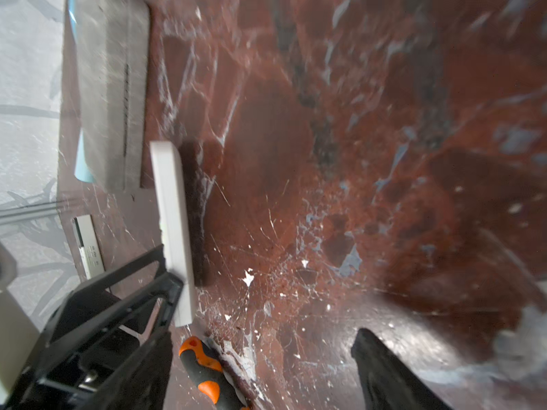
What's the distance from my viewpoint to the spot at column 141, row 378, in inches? 2.7 in
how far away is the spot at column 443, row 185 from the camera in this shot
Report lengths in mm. 87 mm
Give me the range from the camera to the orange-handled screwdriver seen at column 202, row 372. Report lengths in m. 0.193 m
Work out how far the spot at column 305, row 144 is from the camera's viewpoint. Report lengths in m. 0.117 m
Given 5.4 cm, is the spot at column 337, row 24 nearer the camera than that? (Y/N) N
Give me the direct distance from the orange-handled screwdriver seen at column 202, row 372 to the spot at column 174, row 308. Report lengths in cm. 7.6 cm
